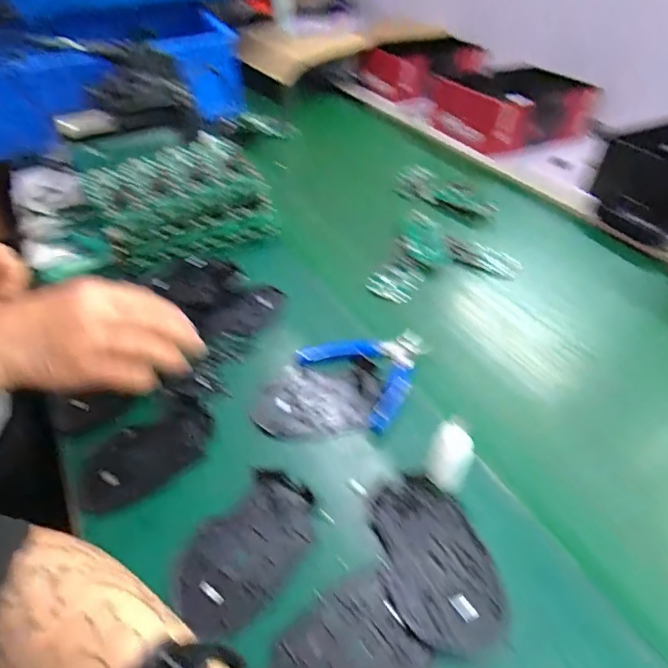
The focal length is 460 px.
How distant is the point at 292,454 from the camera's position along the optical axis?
37.9cm

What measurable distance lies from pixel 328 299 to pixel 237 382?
0.250 m

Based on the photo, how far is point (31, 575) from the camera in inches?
9.89

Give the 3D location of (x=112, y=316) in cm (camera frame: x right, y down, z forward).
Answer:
(-16.2, -1.3, 33.5)

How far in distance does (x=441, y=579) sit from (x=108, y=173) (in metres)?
0.576

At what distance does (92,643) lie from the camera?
234mm

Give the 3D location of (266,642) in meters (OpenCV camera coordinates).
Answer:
(-0.042, 0.190, 0.282)

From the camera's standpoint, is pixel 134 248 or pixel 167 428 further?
pixel 134 248

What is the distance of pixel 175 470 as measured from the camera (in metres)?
0.377

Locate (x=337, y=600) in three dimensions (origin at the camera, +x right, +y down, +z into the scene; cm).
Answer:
(0.2, 17.5, 30.0)

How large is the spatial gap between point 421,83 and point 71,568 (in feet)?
3.641

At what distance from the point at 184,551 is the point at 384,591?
5.68 inches

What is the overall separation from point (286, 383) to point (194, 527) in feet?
0.477

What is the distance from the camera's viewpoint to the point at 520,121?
770 mm

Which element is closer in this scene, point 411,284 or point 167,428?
point 167,428

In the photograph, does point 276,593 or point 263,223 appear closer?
point 276,593

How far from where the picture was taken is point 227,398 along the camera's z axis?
42.7 centimetres

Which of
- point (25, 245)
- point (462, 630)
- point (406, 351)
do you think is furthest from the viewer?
point (25, 245)

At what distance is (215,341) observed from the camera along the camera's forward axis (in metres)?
0.476

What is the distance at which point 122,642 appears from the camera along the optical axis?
23.5 centimetres

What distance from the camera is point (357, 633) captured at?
287mm

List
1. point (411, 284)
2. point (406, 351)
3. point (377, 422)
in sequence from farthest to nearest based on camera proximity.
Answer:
point (411, 284) → point (406, 351) → point (377, 422)

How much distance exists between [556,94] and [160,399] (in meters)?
0.871
